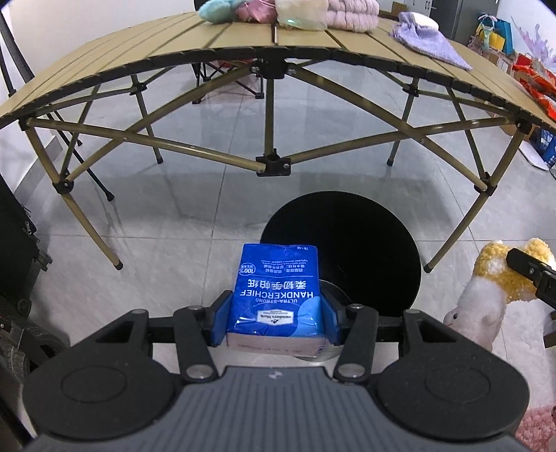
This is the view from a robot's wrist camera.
The camera is separated from point (x=375, y=166) by 84 cm.
Point (x=226, y=266) sits deeper in the scene than point (x=231, y=323), by 49 cm.
Ranking point (x=87, y=379) and point (x=375, y=50) by depth, the farther comes out as point (x=375, y=50).
The photo places point (x=235, y=117) at a depth of 101 cm.
The camera is separated from point (x=493, y=161) by 95 cm.
The distance separating point (x=493, y=161) and point (x=87, y=379) is roughly 152 cm.
